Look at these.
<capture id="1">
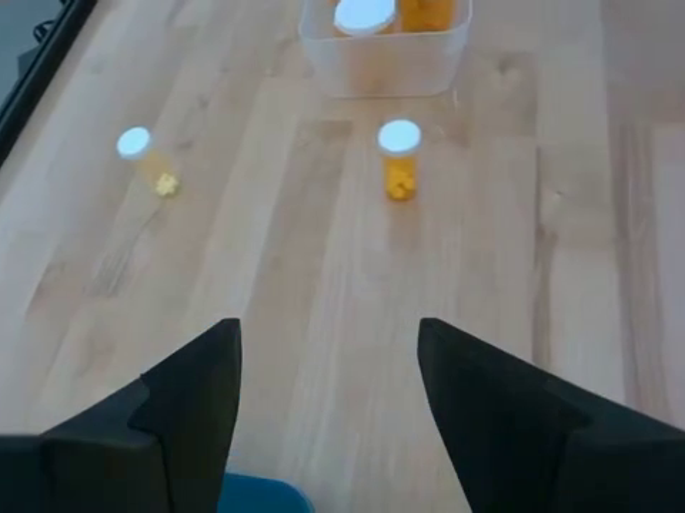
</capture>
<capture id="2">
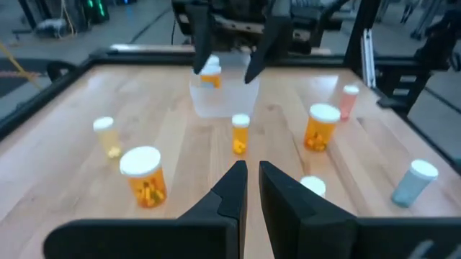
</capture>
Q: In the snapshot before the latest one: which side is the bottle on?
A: left
